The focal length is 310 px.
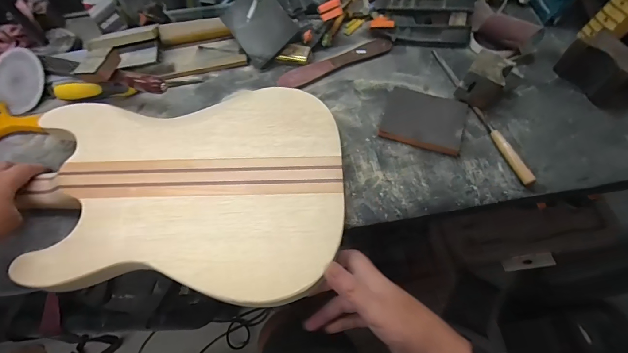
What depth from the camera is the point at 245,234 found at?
14.77 inches

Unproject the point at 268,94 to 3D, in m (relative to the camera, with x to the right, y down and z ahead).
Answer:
(-0.071, -0.129, 0.480)

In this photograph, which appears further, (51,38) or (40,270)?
(51,38)

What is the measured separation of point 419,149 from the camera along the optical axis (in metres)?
0.458

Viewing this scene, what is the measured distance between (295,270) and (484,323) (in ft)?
3.258

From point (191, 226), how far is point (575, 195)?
3.043ft

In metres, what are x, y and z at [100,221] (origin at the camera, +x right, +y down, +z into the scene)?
(-0.272, 0.057, 0.391)

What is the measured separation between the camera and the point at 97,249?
0.371 metres

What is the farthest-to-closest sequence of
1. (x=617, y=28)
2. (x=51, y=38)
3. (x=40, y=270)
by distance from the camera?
(x=51, y=38)
(x=617, y=28)
(x=40, y=270)

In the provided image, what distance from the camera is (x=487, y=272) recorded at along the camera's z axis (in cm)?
104.7

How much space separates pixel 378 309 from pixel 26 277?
1.298 feet

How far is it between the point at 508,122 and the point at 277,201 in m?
0.375

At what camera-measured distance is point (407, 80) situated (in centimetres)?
53.0

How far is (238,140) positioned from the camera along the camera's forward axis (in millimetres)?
442

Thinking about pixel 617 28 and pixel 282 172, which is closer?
pixel 282 172

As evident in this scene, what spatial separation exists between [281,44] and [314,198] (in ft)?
1.036

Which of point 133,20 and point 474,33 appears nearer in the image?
point 474,33

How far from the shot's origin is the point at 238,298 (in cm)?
34.1

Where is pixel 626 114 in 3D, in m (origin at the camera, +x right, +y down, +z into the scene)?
(0.481, -0.095, 0.471)

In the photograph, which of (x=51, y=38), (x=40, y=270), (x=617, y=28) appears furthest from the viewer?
(x=51, y=38)

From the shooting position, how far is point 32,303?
71.3 centimetres

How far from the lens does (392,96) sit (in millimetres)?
507

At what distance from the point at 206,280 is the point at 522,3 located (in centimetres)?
75.8
